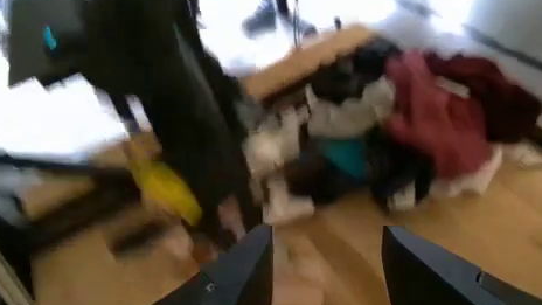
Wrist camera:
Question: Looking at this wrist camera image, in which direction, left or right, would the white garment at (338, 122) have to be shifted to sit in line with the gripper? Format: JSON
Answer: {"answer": "left"}

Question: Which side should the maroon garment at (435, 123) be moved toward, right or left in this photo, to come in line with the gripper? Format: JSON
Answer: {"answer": "left"}

